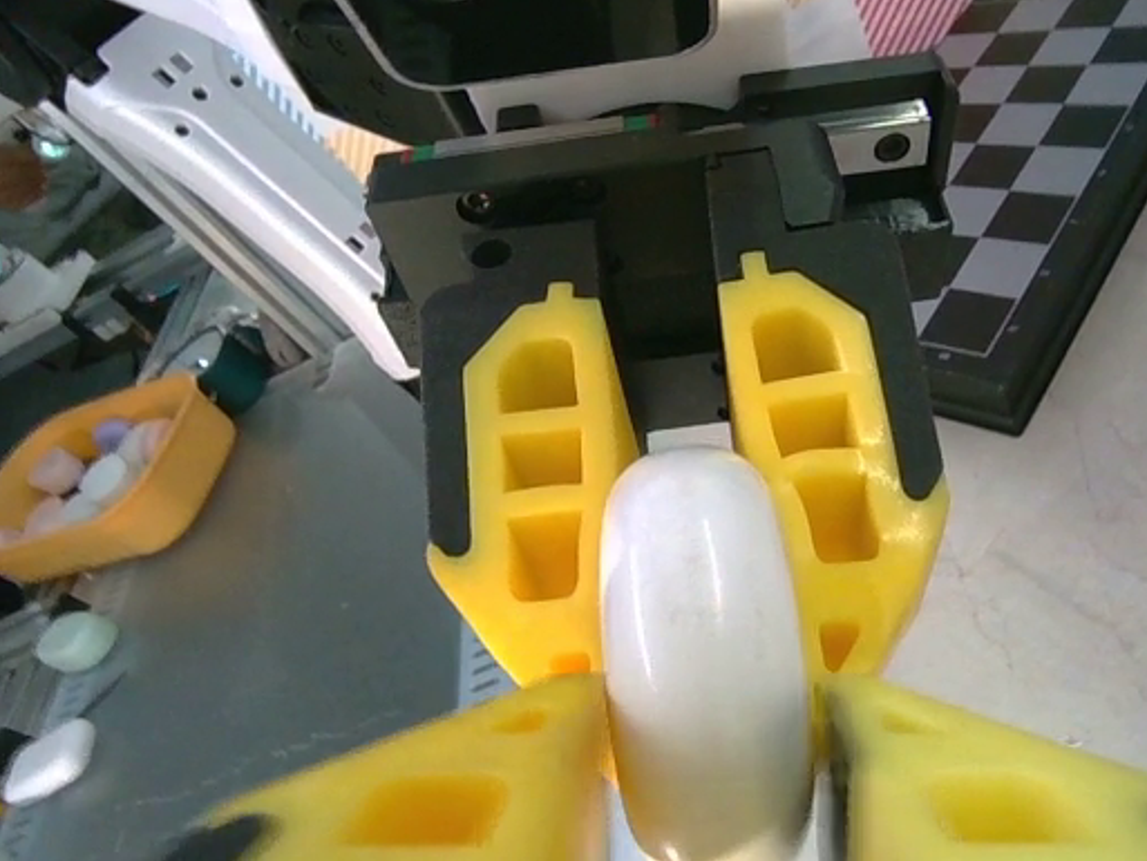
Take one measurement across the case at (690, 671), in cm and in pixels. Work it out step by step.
Real span ≈ 1.9 cm
Edges: (607, 683), (805, 656)
Apparent span = √((805 − 607)² + (683 − 656)²) = 200 px
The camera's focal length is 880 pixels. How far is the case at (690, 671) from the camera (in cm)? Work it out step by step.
Distance = focal length × real span / apparent span = 880 × 1.9 / 200 = 8.4 cm
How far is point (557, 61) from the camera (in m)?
0.108
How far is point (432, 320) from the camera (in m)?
0.121
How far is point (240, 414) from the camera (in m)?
0.820
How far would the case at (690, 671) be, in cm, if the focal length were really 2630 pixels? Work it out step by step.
Distance = focal length × real span / apparent span = 2630 × 1.9 / 200 = 25.0 cm
